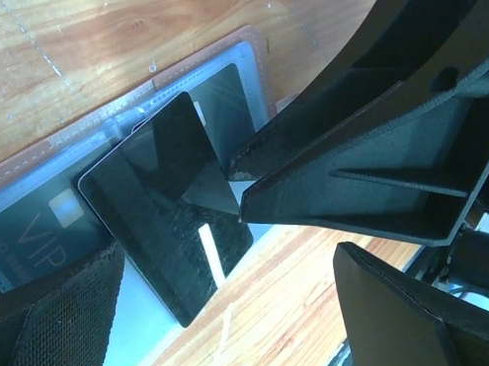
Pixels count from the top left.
The sideways direction that takes the gripper toward the dark VIP card @ (43, 234) is left.
Going from the dark VIP card @ (43, 234) to the black card @ (154, 189) in camera left/right, up/down and forward/back terms: 3.2 cm to the right, 1.5 cm up and 2.4 cm forward.
